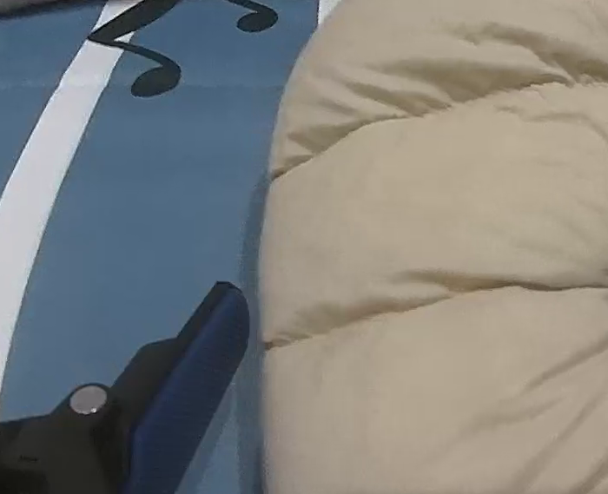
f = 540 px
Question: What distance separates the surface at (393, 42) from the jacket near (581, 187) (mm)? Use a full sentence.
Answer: The jacket near (581, 187) lies at a distance from the surface at (393, 42) of about 56 mm.

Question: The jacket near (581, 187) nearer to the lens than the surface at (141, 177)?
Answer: Yes.

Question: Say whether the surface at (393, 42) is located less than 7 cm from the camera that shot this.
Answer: No.

